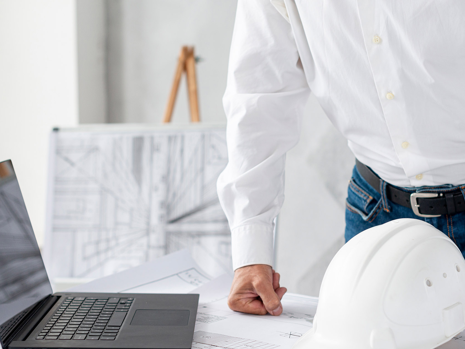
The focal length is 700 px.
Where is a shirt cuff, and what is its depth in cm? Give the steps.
Position in the image: (251, 245)
Opposite edges: (232, 259), (273, 227)
Span in pixels = √((273 - 232)² + (259 - 227)²) = 52 px
Real span ≈ 8.9 cm
Distance from the camera = focal length · real span / span in pixels = 700 · 8.9 / 52 = 119.8 cm
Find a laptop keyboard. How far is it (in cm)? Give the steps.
Position in the image: (86, 318)
Opposite edges: (36, 337), (130, 306)
Span in pixels = √((130 - 36)² + (337 - 306)²) = 99 px
Real span ≈ 14.2 cm
Distance from the camera = focal length · real span / span in pixels = 700 · 14.2 / 99 = 100.4 cm
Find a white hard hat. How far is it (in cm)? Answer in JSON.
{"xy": [391, 298], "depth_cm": 89.6}
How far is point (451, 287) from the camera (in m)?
0.93
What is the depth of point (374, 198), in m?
1.30
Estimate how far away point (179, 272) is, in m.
1.31
